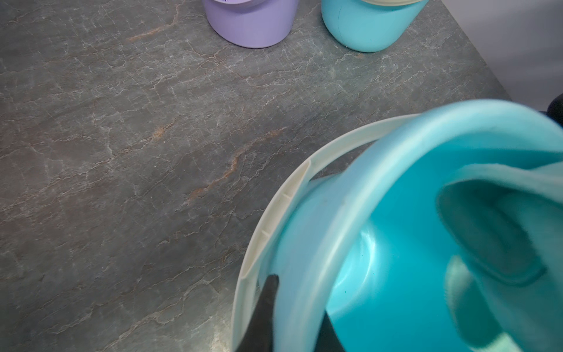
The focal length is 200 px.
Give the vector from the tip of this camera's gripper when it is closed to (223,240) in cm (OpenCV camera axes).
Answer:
(-7.8, 3.0, 15.8)

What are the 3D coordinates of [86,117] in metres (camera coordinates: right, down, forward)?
(-0.272, -0.072, 0.271)

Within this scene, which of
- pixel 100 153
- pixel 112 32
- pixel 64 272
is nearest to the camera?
pixel 64 272

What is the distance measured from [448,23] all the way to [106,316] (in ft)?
2.604

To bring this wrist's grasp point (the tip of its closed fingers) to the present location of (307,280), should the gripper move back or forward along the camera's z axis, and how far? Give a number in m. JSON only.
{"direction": "back", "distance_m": 0.032}

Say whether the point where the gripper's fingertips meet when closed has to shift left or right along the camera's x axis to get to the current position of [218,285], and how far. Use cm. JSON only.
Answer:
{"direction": "left", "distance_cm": 7.9}

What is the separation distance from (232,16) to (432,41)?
1.426 ft

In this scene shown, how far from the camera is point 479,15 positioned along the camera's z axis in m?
0.456

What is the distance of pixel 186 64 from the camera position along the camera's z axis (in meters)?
0.319

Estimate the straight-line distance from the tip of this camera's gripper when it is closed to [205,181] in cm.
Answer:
21.0

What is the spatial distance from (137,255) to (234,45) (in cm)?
33.3

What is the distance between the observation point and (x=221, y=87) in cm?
31.7

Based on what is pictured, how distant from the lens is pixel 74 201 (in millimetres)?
240

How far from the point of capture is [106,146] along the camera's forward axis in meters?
0.264

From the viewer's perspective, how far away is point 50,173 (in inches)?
9.62

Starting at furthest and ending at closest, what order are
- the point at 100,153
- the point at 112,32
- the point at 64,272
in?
1. the point at 112,32
2. the point at 100,153
3. the point at 64,272

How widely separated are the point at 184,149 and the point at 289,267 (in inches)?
10.16

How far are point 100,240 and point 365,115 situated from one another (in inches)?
16.26

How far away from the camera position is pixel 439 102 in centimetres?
38.7

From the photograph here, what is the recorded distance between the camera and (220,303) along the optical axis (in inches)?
9.19

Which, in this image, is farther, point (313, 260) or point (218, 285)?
point (218, 285)

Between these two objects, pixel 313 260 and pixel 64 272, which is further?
pixel 64 272

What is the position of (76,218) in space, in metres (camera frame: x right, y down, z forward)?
(-0.247, 0.050, 0.236)

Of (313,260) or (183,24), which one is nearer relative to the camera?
(313,260)

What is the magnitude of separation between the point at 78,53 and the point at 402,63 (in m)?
0.559

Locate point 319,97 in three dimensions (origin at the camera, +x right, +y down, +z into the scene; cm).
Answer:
(6.2, -12.3, 34.2)

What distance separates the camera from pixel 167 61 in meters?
0.316
